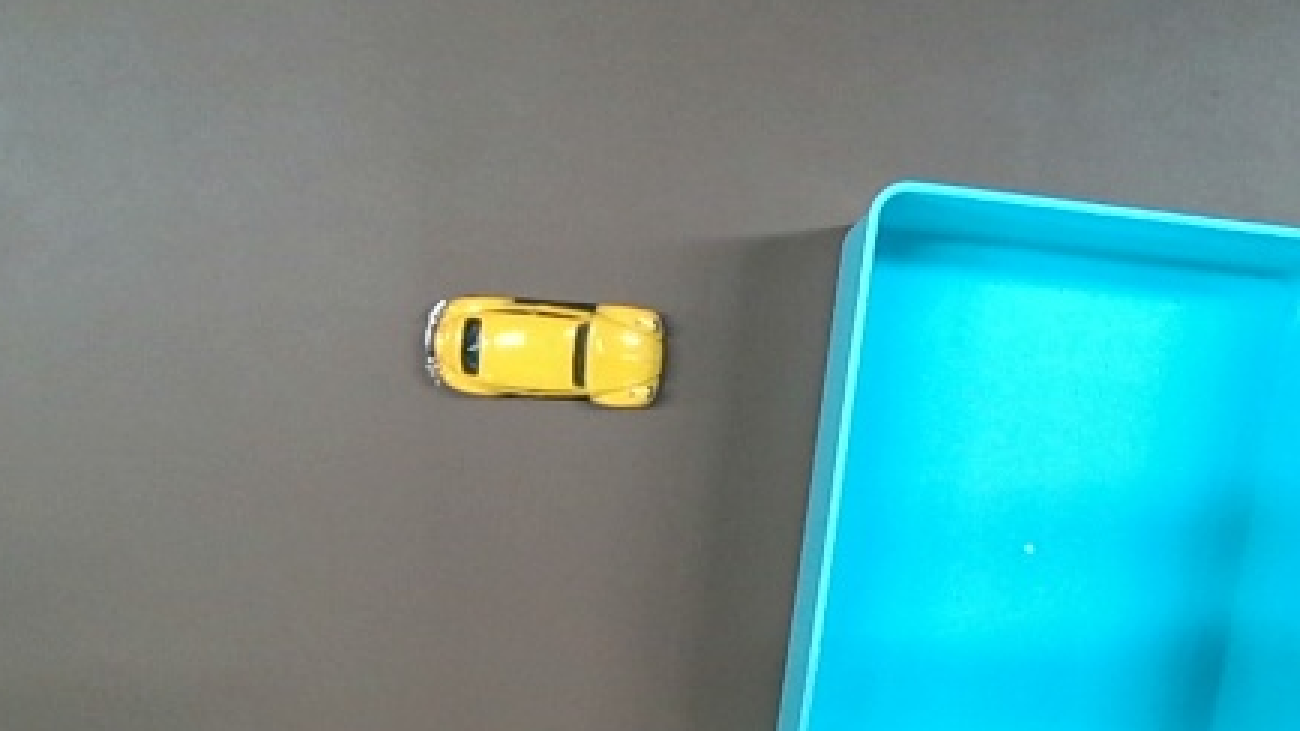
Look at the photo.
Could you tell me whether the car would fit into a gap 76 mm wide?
yes
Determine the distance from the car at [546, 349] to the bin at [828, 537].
Straight-line distance, the car to the bin: 155 mm.
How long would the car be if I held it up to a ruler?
At its longest, the car measures roughly 111 mm.
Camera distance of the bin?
As far as I can tell, the bin is 469 mm from the camera.
